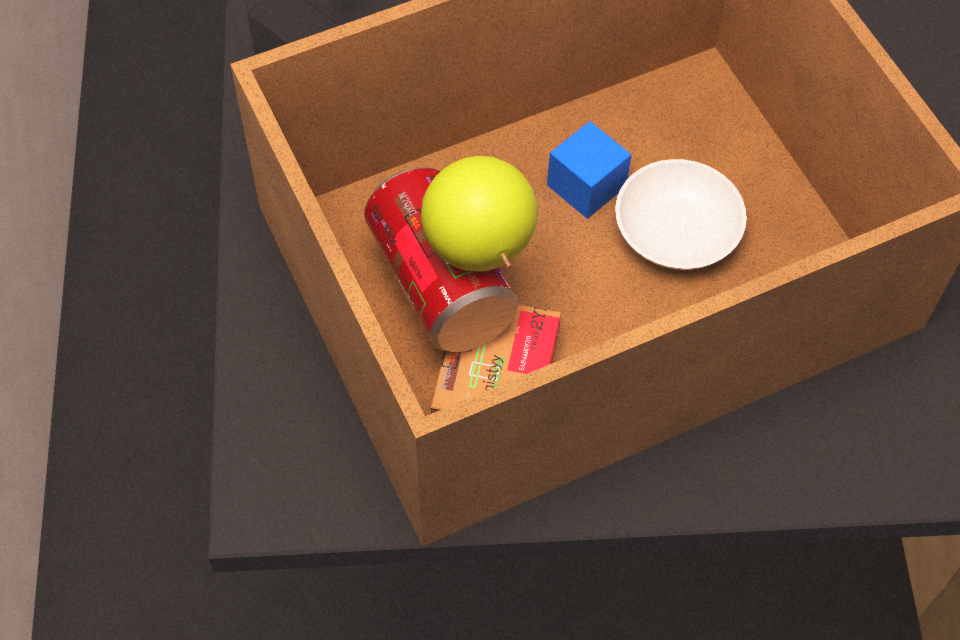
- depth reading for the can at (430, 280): 101.7cm.
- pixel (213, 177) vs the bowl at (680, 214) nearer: The bowl at (680, 214).
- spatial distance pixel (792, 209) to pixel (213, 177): 116.8cm.
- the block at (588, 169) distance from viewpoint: 111.5cm.
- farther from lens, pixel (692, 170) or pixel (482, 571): Pixel (482, 571).
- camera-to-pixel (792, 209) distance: 115.2cm.
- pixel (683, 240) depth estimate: 113.2cm.
